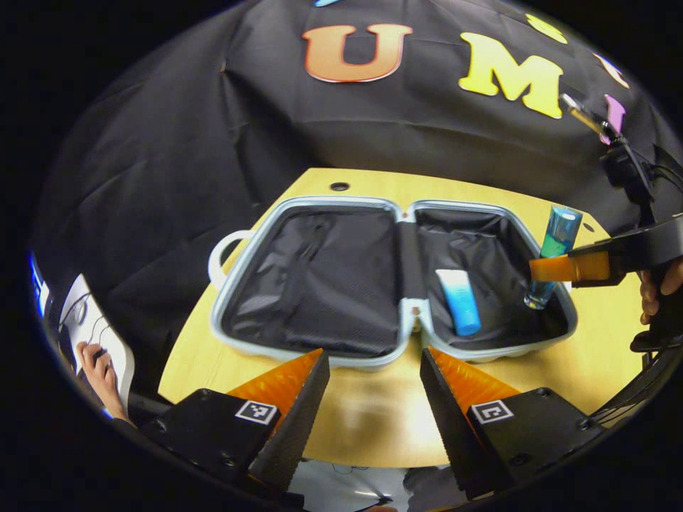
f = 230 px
<question>How far from the point at (256, 323) is the point at (441, 193)?
(A) 541 mm
(B) 361 mm
(C) 810 mm
(D) 241 mm</question>
<answer>A</answer>
<question>How far from the point at (326, 222) is the point at (506, 203)?
(A) 276 mm
(B) 504 mm</question>
<answer>B</answer>
<question>How far from the point at (457, 140) is the point at (235, 299)?
(A) 354 mm
(B) 1238 mm
(C) 663 mm
(D) 2315 mm</question>
<answer>C</answer>
<question>Which of the point at (235, 299) or the point at (506, 203) is the shorter distance from the camera?
(A) the point at (235, 299)
(B) the point at (506, 203)</question>
<answer>A</answer>
<question>Could you estimate how far the point at (326, 222) is from the camera?
(A) 1111 mm
(B) 373 mm
(C) 644 mm</question>
<answer>B</answer>
<question>Of the two, the point at (441, 193) and the point at (256, 323), which is closest to the camera?
(A) the point at (441, 193)
(B) the point at (256, 323)</question>
<answer>B</answer>
<question>So how far away from us is the point at (343, 160) in this picture?
(A) 447 mm
(B) 637 mm</question>
<answer>B</answer>
<question>How far does the camera sit from the point at (457, 140)?
(A) 501 mm
(B) 202 mm
(C) 318 mm</question>
<answer>A</answer>
